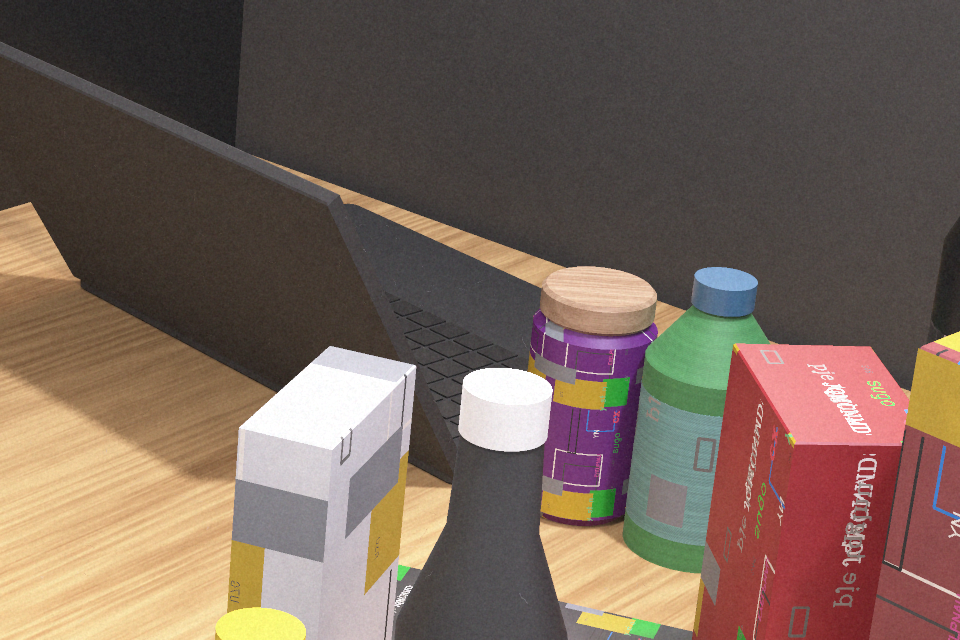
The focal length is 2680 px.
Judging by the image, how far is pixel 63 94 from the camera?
1341 millimetres

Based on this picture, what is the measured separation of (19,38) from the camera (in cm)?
161.0

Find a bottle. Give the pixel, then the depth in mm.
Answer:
(686, 420), 1255 mm

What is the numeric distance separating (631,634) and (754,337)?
157mm

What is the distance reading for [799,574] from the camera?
1032 mm

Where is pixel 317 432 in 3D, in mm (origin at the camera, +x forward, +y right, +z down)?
(954, -58, 40)

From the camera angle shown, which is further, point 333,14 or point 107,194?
point 333,14

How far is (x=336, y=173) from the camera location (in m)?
1.75

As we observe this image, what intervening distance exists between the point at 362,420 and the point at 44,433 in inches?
16.87

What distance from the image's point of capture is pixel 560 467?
4.269 ft

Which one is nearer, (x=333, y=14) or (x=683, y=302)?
(x=683, y=302)

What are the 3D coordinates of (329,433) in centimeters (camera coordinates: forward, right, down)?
(95.4, -5.4, 4.0)

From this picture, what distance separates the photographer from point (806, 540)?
40.41 inches

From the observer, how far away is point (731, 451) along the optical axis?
1093 millimetres

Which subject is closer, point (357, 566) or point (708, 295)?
point (357, 566)

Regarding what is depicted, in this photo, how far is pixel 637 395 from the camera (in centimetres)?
129.5

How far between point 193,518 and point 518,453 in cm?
43.0

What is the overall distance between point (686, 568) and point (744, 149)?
35.3cm
